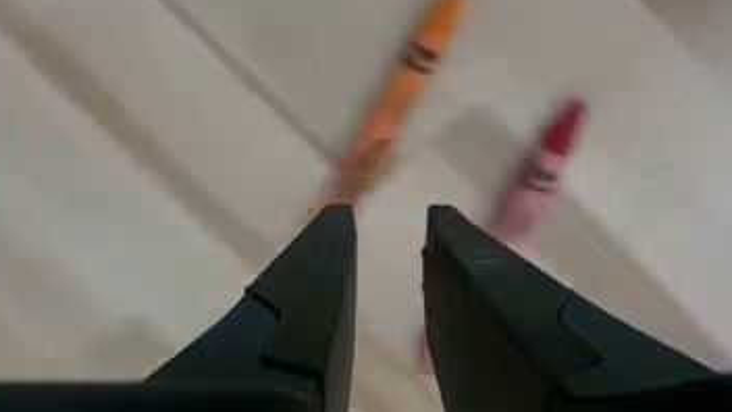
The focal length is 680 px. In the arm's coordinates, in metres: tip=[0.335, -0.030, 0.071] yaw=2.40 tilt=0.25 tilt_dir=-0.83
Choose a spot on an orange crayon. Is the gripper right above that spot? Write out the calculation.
Orange crayon: at (435, 32)
Spot straight below the gripper: (449, 108)
Gap right in the image ≈ -0.004 m
Gap up in the image ≈ 0.021 m
Image right, in the arm's axes = (cos(yaw), sin(yaw)) = (cos(2.40), sin(2.40)) = (-0.737, 0.675)
Image up, in the arm's axes = (-sin(yaw), cos(yaw)) = (-0.675, -0.737)
Move = gap right × image right + gap up × image up = -0.004 × (-0.737, 0.675) + 0.021 × (-0.675, -0.737) = (-0.011, -0.018) m
Target = tip + move = (0.335, -0.030) + (-0.011, -0.018) = (0.324, -0.048) m
Distance to move = √((-0.011)² + (-0.018)²) = 0.021 m
Lined up (within 0.02 m)? 0.021 ≥ 0.02, so no
